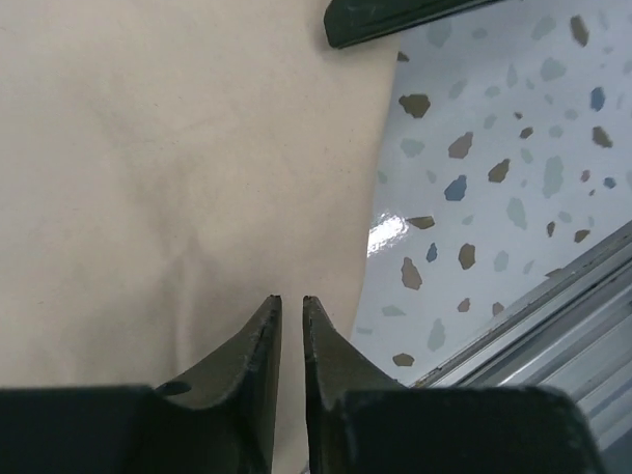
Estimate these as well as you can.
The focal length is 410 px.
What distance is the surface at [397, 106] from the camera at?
236 mm or so.
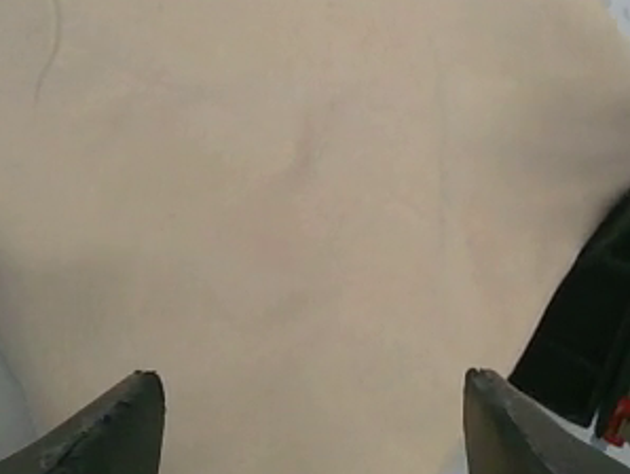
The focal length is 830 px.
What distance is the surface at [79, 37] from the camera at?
251 mm or so.
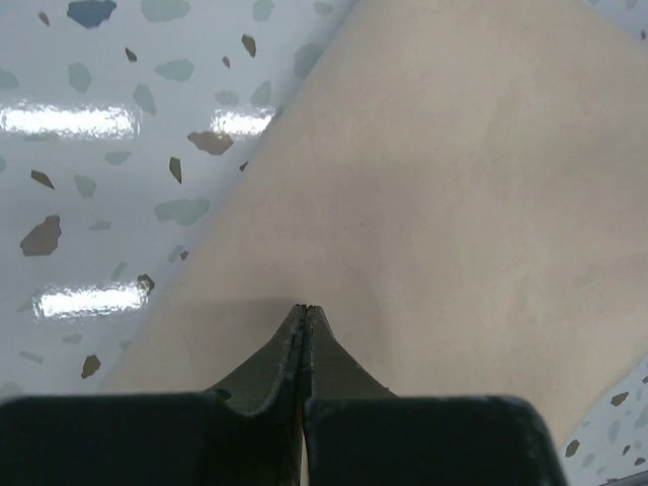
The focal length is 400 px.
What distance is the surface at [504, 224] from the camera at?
198 mm or so.
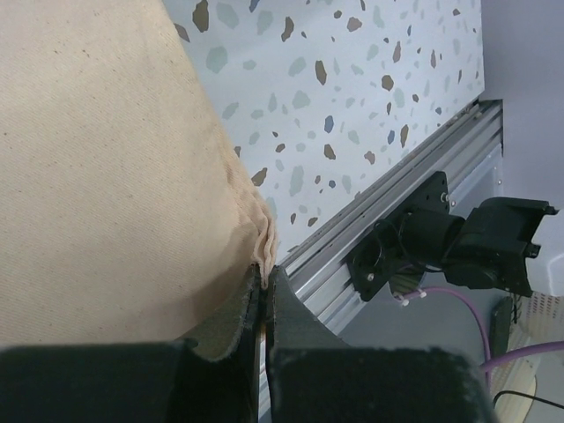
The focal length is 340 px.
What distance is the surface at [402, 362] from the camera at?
33 mm or so.
